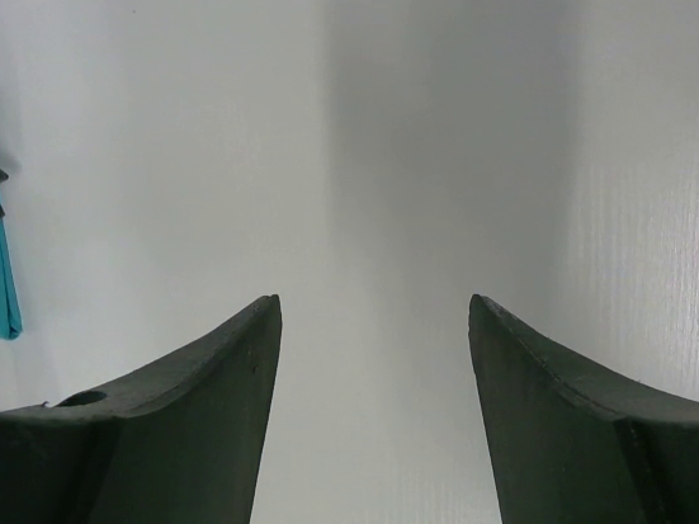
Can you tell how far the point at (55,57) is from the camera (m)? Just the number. 0.372
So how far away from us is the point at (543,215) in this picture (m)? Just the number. 0.225
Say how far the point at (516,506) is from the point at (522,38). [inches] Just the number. 7.5
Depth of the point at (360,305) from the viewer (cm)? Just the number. 28.6
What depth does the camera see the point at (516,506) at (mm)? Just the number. 99
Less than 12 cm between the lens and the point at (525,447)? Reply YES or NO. YES
